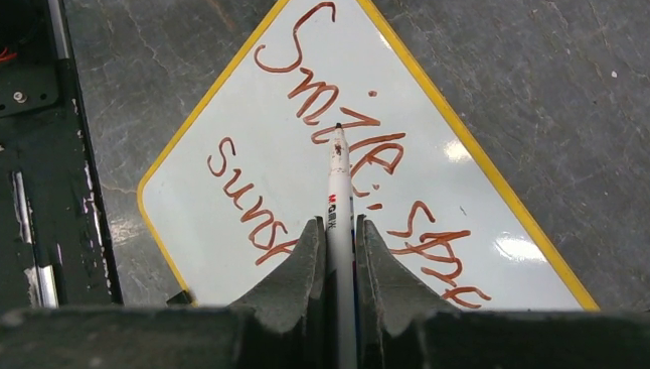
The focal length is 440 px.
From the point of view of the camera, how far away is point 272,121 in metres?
0.30

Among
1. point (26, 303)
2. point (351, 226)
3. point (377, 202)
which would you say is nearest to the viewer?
point (351, 226)

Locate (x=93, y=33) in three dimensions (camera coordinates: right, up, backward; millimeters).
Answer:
(-247, 161, -474)

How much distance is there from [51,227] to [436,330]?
0.48 m

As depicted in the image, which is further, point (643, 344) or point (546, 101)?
point (546, 101)

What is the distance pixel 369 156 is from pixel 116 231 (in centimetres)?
28.5

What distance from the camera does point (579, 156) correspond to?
0.43 metres

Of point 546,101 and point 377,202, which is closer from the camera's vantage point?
point 377,202

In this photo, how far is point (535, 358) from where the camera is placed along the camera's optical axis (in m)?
0.03

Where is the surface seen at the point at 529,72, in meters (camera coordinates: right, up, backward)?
(0.222, 0.122, -0.457)

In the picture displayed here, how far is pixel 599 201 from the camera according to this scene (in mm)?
424

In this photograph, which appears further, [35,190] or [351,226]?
[35,190]

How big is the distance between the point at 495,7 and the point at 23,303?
0.56 metres

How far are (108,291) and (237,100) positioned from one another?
232mm

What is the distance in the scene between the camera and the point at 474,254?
0.24 meters

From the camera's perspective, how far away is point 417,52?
1.521 feet

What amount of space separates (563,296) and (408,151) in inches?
4.43

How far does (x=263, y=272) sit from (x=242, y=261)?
0.067 ft

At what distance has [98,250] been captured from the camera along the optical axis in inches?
16.62

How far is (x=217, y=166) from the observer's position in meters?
0.34

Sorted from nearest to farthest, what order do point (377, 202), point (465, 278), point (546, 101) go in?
point (465, 278), point (377, 202), point (546, 101)

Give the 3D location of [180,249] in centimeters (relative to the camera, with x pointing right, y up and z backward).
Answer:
(-12.3, -5.6, -38.1)

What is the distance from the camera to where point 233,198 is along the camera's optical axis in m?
0.34
